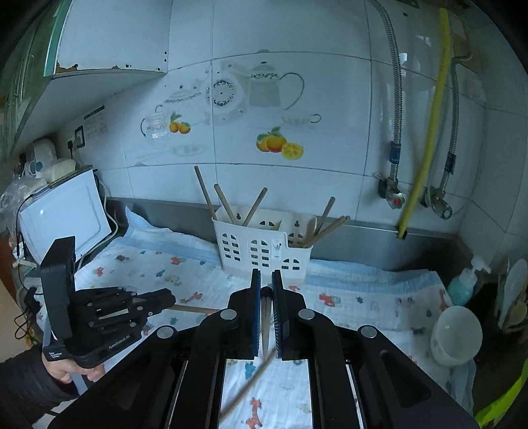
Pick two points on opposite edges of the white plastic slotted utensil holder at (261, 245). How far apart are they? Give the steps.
Real size ≈ 18.6 cm
Edges: (217, 240), (310, 252)
Size in the image = √((310 - 217)² + (252 - 240)²) = 94 px
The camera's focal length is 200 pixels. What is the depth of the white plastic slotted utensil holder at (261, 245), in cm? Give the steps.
Depth = focal length × real size / size in the image = 200 × 18.6 / 94 = 39.6 cm
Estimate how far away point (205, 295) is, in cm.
39.3
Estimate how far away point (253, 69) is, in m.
0.33
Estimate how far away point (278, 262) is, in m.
0.39
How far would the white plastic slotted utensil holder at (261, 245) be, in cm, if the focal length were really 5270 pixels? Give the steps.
Depth = focal length × real size / size in the image = 5270 × 18.6 / 94 = 1042.8 cm
